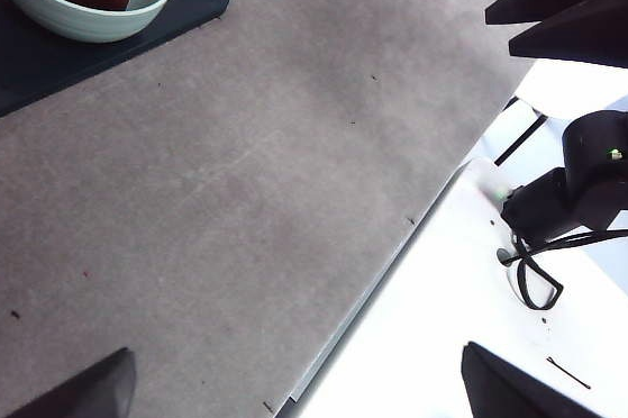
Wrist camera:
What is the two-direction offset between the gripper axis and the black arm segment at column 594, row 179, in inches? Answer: right: 9.4 inches and down: 1.2 inches
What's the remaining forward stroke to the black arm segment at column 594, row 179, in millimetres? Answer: 304 millimetres
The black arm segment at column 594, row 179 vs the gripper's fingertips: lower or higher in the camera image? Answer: higher
